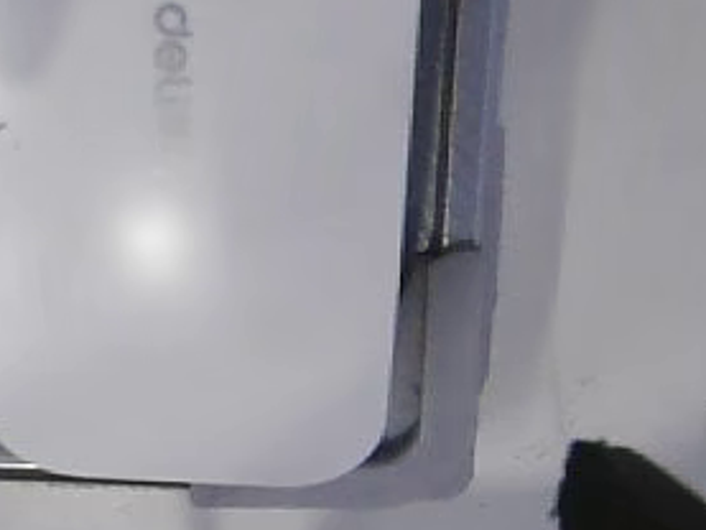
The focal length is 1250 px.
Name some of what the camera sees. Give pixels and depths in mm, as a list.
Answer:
- eraser (182, 87): 161 mm

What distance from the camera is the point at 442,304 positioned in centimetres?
20.1

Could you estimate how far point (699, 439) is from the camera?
23.3 cm

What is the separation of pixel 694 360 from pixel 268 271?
0.091 metres

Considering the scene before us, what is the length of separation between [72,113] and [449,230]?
0.219 ft

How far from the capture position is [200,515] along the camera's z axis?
0.236m

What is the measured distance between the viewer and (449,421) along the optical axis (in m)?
0.208

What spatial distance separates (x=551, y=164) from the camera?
0.212 meters

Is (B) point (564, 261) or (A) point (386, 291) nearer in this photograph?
(A) point (386, 291)

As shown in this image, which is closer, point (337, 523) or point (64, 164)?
point (64, 164)

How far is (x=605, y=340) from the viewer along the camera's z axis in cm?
22.5

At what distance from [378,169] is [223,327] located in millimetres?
32

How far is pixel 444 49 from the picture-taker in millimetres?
195

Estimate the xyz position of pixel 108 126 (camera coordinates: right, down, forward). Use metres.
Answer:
(-0.032, -0.018, 0.162)

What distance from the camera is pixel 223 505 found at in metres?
0.234

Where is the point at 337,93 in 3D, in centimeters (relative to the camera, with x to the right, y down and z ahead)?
(-0.2, -2.2, 16.3)
